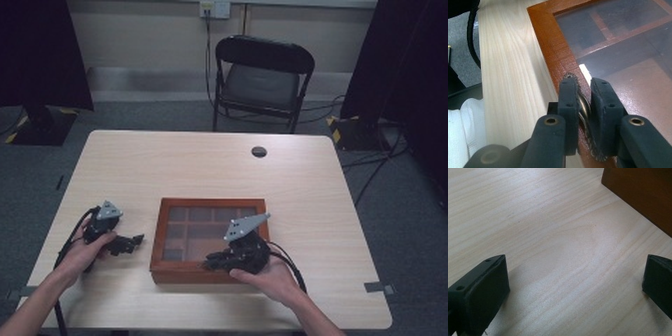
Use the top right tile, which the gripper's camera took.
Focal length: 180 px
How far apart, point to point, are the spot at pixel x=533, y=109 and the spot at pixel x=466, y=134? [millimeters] 152 millimeters
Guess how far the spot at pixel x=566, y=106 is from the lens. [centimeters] 7.9 centimeters
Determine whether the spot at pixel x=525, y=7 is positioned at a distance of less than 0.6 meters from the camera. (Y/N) Y
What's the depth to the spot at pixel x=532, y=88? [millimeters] 222 millimeters
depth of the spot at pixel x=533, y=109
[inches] 8.1 inches
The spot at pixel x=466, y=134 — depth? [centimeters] 28.9 centimeters
